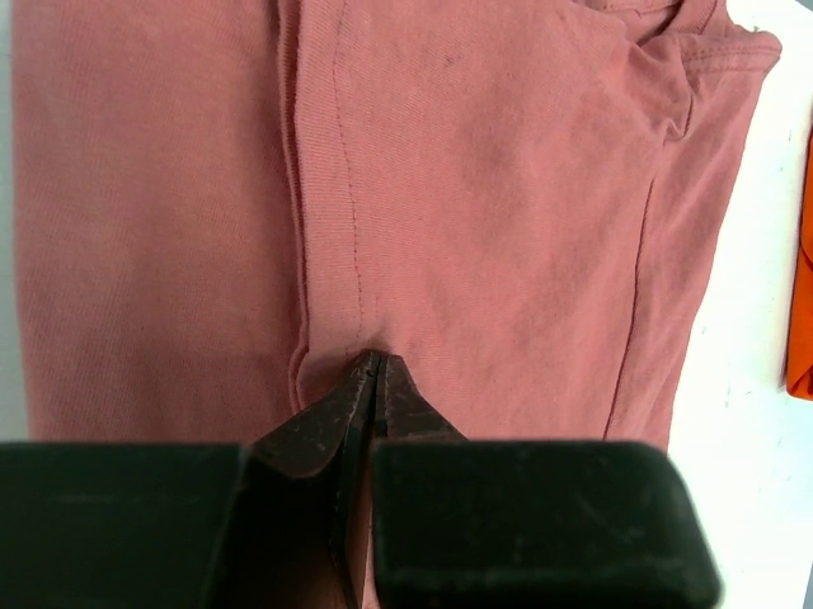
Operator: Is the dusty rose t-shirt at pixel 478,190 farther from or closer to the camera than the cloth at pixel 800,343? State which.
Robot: Closer.
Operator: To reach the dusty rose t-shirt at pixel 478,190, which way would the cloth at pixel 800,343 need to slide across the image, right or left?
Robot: Left.
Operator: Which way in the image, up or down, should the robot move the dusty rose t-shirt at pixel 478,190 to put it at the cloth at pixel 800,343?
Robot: Down.
